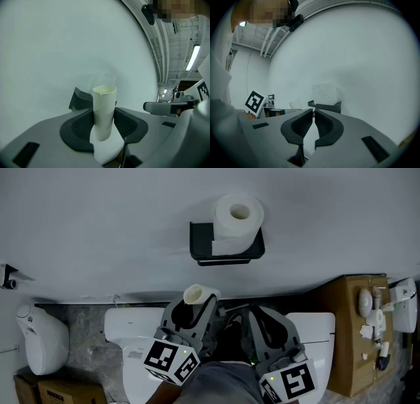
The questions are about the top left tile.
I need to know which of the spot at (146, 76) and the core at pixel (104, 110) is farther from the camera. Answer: The spot at (146, 76) is the farther one.
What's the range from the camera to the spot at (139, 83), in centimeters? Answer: Estimated at 63.0 centimeters.
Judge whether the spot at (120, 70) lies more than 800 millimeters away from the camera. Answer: No.
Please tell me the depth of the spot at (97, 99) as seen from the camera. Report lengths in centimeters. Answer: It's about 7.7 centimeters away.
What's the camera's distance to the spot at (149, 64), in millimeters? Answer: Looks like 1018 millimeters.
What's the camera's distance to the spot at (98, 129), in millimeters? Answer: Roughly 90 millimeters from the viewpoint.
